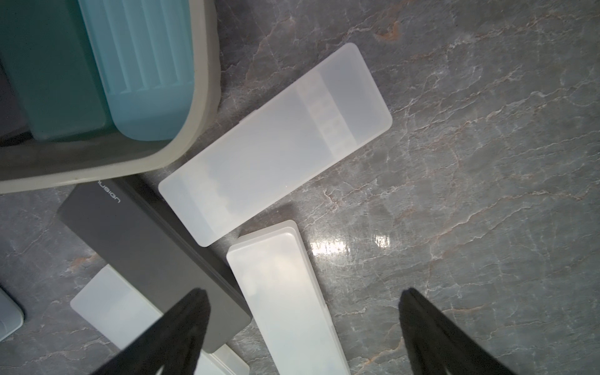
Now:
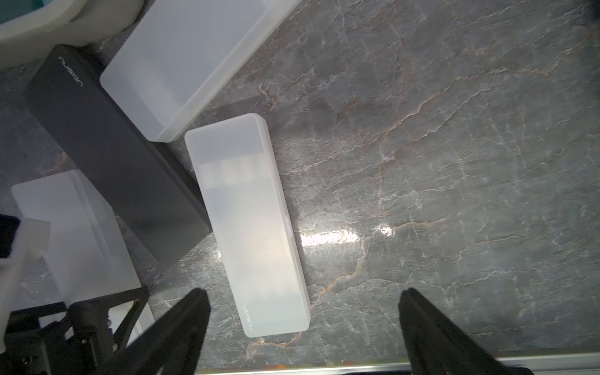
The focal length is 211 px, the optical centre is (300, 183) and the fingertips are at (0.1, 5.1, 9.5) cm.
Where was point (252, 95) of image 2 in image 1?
[316, 198]
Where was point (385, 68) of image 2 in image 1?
[441, 184]
